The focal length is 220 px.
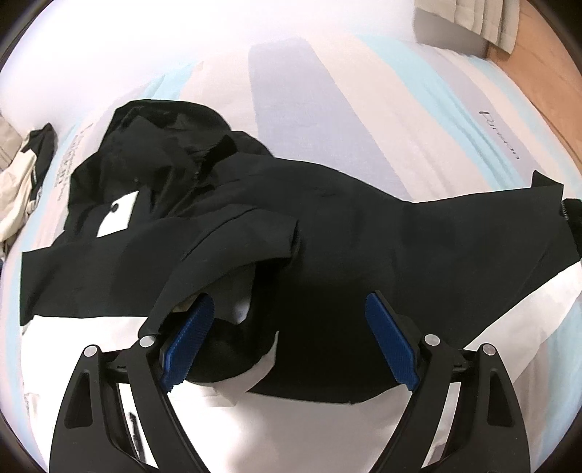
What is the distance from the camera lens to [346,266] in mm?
162

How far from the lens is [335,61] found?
0.351 meters

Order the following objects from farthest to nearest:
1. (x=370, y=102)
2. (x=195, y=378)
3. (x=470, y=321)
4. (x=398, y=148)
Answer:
(x=370, y=102) → (x=398, y=148) → (x=470, y=321) → (x=195, y=378)

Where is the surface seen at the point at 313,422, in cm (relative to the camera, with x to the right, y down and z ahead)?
(1.6, 12.4, 11.2)

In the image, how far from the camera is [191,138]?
0.682ft

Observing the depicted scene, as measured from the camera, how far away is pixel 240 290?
5.99 inches

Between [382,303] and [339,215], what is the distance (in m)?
0.095

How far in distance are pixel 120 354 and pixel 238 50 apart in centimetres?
64.6

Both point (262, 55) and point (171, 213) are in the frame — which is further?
point (262, 55)

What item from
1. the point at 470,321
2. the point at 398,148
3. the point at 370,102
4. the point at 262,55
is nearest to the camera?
the point at 470,321

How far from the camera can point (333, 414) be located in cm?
11.3

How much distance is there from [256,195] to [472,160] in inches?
12.10

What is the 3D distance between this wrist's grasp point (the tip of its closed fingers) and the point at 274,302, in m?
0.025

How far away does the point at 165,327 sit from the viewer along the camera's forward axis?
76 millimetres

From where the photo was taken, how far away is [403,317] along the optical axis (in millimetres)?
84

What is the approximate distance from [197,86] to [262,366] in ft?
1.627

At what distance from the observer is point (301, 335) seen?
0.458 feet

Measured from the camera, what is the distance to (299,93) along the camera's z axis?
309 mm

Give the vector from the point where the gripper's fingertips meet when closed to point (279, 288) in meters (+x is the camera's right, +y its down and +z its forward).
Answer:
(-0.007, 0.000, 0.025)

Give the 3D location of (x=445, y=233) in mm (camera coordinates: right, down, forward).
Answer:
(125, -5, 149)

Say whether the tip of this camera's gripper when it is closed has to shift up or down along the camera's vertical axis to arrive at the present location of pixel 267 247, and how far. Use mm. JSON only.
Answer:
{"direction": "up", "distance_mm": 29}

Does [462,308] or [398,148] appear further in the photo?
[398,148]

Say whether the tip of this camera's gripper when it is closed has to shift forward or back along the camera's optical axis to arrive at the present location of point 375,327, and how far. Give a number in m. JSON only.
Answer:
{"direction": "back", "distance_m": 0.034}

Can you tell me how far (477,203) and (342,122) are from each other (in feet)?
0.683

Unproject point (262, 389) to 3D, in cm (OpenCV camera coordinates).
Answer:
(-1.9, 10.3, 12.7)
